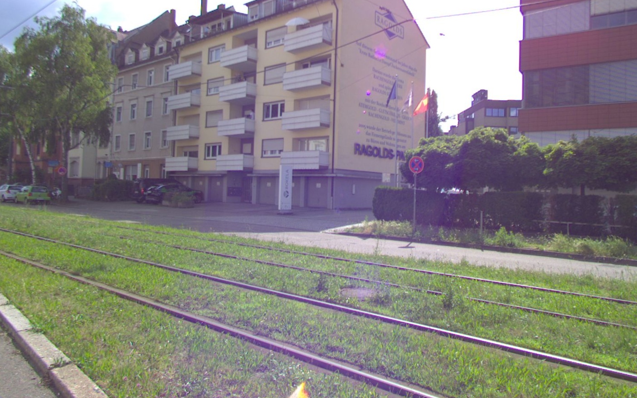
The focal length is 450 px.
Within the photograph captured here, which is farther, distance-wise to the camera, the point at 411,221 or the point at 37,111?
the point at 37,111

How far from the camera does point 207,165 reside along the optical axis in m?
40.5

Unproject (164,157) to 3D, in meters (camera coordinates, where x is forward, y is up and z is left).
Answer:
(45.07, 3.95, 14.96)

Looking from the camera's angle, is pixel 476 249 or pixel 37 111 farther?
pixel 37 111

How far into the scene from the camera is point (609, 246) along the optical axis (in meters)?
12.1

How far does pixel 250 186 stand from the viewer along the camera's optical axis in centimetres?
3890

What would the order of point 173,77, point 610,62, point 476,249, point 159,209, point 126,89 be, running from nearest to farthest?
point 476,249 < point 610,62 < point 159,209 < point 173,77 < point 126,89

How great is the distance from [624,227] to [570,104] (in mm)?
17433

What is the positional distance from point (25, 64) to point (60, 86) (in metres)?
2.90

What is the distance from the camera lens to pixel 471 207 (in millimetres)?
18216

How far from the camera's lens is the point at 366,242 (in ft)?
49.1

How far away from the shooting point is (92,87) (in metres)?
35.3

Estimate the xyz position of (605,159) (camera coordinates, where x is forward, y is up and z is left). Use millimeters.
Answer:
(15076, 1325, -9895)

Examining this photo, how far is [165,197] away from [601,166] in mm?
28060

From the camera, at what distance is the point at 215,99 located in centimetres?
3975

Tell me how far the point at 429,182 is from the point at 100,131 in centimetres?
3071

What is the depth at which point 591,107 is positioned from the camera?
28.3 meters

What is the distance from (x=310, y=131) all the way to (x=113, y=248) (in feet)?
74.3

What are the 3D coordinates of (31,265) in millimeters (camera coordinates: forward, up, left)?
(8169, -1102, 4933)

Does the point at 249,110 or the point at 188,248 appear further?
the point at 249,110

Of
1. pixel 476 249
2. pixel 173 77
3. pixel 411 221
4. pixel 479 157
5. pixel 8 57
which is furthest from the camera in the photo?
pixel 173 77

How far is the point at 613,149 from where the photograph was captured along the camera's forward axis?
1540 cm

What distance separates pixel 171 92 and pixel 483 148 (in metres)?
35.2
